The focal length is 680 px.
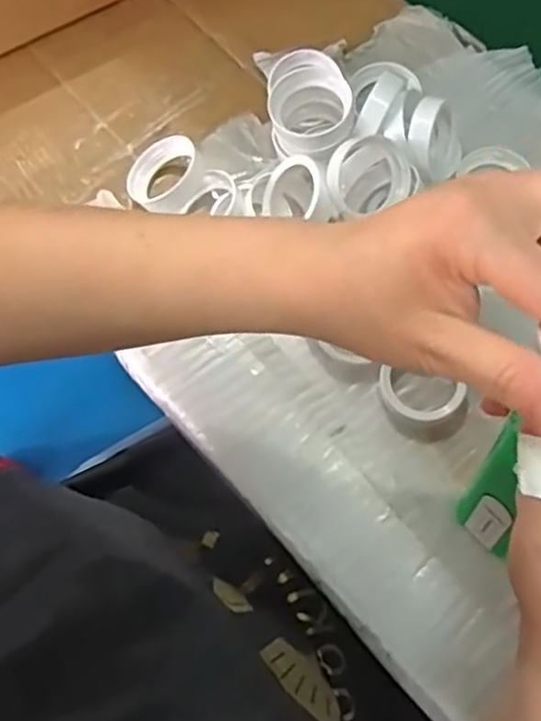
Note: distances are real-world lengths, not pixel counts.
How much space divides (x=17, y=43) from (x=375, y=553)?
44.4 centimetres

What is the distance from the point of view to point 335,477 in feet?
1.324

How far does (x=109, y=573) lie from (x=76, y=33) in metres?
0.437

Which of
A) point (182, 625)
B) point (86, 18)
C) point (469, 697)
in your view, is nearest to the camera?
point (182, 625)

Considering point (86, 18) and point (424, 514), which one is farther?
point (86, 18)

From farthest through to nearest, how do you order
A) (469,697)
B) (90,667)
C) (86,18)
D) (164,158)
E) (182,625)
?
1. (86,18)
2. (164,158)
3. (469,697)
4. (182,625)
5. (90,667)

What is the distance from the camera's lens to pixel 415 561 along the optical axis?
385mm

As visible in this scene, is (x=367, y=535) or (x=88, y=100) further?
(x=88, y=100)

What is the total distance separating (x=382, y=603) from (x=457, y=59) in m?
0.385

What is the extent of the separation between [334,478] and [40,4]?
394mm

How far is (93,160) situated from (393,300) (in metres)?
0.328

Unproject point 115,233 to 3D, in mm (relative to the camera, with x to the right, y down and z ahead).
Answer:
(-64, -54, 294)

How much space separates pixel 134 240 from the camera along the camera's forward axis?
0.290 metres

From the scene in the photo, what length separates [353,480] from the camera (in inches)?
15.81

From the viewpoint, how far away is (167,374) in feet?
1.421

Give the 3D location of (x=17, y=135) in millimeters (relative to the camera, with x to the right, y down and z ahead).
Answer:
(-180, -164, 504)

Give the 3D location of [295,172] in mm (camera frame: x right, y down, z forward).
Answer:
(17, -121, 428)

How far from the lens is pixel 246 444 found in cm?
41.9

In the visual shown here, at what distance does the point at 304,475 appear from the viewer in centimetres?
40.7

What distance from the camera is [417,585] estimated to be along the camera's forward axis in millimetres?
382

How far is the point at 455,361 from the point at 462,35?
0.366 meters

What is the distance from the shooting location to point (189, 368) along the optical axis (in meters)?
0.431

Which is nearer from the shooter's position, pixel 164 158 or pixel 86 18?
pixel 164 158
